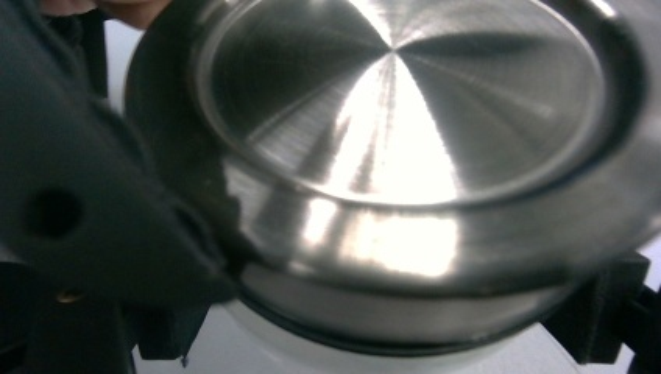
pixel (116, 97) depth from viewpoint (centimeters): 29
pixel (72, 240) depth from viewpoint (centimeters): 4
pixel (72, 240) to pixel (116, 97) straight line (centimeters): 30
